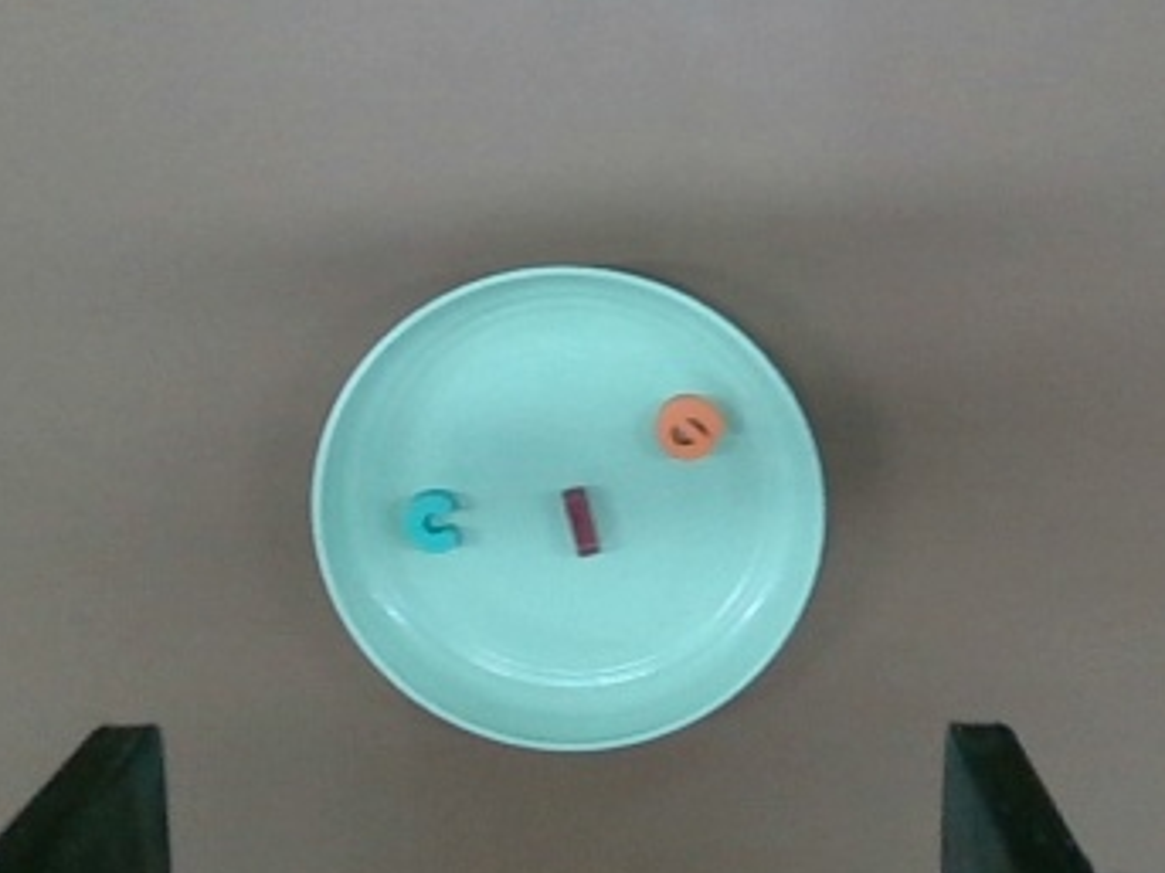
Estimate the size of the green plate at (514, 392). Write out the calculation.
True size: about 19.8 cm
Edge pixels: (314, 509), (823, 509)
Size in the image = 823 - 314 = 509 px
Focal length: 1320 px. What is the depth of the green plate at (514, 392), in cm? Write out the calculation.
Depth = focal length * true size / size in the image = 1320 * 19.8 / 509 = 51.3 cm
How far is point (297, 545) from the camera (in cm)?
53.9
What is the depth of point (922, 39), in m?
0.50
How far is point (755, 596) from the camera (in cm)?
52.5
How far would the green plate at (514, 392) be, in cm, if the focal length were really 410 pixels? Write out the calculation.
Depth = focal length * true size / size in the image = 410 * 19.8 / 509 = 15.9 cm
